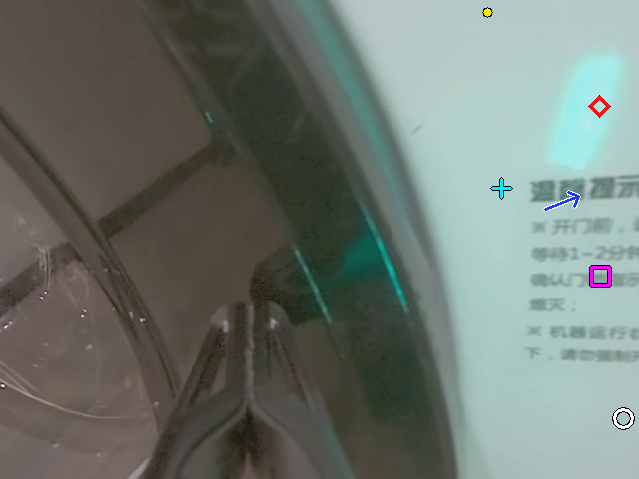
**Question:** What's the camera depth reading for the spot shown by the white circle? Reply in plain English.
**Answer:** That's 0.162 m.

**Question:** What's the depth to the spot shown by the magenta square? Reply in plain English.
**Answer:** 0.142 m or so.

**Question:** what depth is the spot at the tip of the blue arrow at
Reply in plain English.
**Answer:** That's 0.134 m.

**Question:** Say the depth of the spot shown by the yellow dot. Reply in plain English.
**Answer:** Estimated at 0.120 m.

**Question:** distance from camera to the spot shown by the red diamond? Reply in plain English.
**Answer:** Looks like 0.124 m.

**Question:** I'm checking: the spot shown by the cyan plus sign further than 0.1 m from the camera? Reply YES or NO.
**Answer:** YES

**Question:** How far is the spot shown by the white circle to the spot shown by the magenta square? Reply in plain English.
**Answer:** I get 0.048 m.

